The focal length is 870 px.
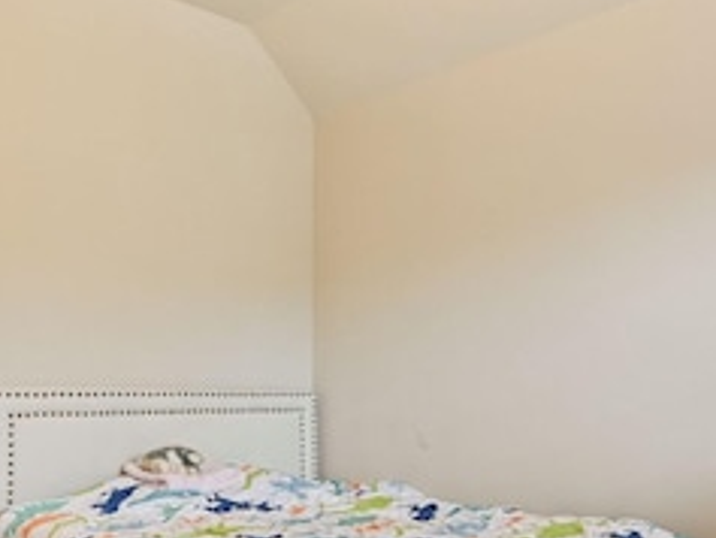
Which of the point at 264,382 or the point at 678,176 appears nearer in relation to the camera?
the point at 678,176

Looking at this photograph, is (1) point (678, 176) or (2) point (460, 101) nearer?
(1) point (678, 176)

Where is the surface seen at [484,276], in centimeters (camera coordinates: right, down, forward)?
(48, 4, 333)

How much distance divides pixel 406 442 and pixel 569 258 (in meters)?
1.04

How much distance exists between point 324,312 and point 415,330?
577mm

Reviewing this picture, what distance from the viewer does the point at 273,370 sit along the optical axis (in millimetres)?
3843

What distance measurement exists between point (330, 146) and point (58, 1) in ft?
4.27

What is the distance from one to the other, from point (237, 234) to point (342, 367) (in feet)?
2.45

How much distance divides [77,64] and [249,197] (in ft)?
2.94

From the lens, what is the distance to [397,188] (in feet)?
12.3

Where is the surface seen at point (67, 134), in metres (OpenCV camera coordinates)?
(-1.08, -0.48, 3.29)

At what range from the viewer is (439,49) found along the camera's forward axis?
3514 millimetres

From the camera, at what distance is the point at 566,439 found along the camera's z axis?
9.80 feet

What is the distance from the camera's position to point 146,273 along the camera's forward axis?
11.3 ft

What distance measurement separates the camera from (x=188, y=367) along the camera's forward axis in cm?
353

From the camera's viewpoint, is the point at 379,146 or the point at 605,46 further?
the point at 379,146

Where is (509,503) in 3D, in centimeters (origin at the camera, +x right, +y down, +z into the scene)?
(56, 87, 313)

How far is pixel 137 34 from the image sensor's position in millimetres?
3538

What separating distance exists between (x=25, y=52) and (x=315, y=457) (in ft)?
6.56

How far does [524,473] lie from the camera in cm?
310

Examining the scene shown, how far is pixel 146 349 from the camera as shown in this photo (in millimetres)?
3406
